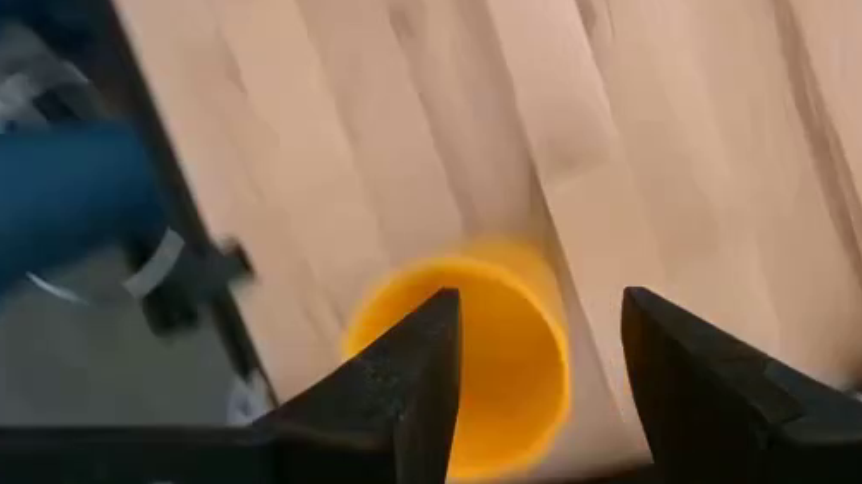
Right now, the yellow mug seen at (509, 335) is 19 cm from the gripper tips.
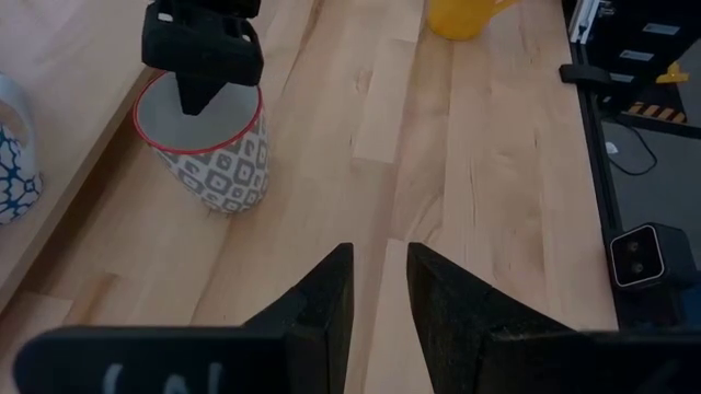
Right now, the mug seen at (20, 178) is 27 cm from the gripper tips.
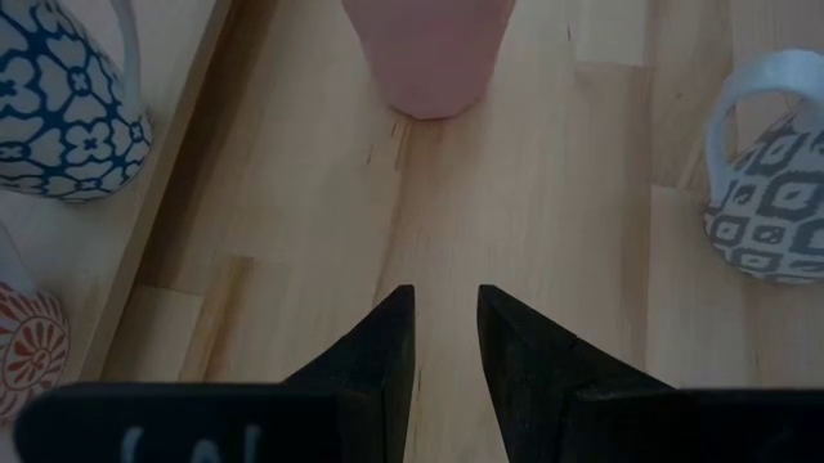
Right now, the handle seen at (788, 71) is 15 cm from the gripper tips.
